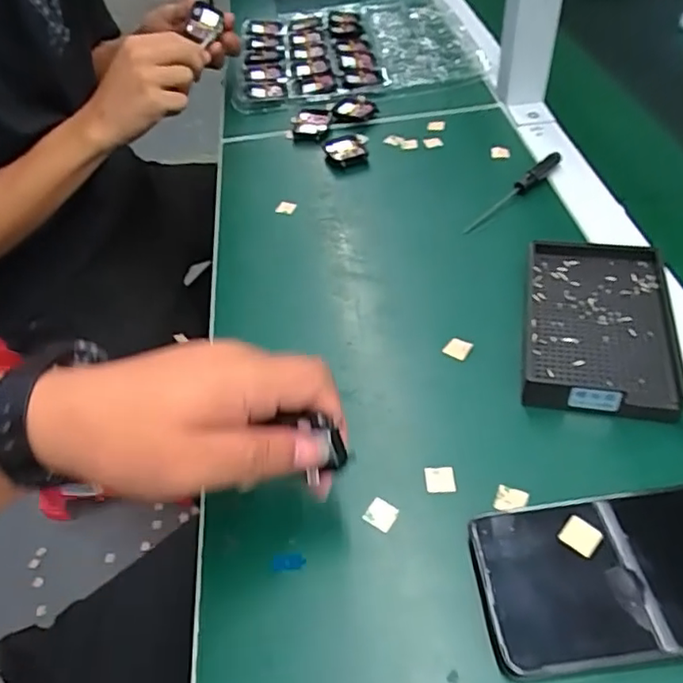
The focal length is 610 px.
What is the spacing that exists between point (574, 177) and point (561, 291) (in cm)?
18.7

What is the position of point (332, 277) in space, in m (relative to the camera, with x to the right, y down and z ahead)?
(-0.007, -0.050, 0.478)

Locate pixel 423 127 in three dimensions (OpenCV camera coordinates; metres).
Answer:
(0.086, -0.224, 0.637)

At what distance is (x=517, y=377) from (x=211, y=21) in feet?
1.809

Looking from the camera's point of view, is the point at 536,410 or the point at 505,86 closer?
the point at 536,410

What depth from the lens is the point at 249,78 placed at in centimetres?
73.7

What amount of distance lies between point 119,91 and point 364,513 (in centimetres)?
51.0

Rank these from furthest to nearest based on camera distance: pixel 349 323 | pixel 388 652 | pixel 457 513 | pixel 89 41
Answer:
1. pixel 89 41
2. pixel 349 323
3. pixel 457 513
4. pixel 388 652

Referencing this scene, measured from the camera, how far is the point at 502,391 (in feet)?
1.256

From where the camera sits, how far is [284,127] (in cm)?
65.6

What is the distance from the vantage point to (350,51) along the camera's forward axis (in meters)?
0.759

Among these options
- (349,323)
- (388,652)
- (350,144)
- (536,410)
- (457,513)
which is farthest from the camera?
(350,144)

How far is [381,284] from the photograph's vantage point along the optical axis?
469 mm

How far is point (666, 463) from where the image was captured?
34.0 centimetres

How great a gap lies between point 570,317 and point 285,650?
270 millimetres

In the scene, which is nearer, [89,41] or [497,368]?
[497,368]

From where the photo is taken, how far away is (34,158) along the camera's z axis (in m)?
0.621

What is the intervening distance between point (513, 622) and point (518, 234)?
0.306 metres

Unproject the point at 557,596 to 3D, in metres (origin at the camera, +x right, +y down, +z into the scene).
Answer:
(0.101, 0.120, 0.285)

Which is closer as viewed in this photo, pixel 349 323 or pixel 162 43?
pixel 349 323

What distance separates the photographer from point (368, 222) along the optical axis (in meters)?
0.525

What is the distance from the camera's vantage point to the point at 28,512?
112.8cm

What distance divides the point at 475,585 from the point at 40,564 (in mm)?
1043
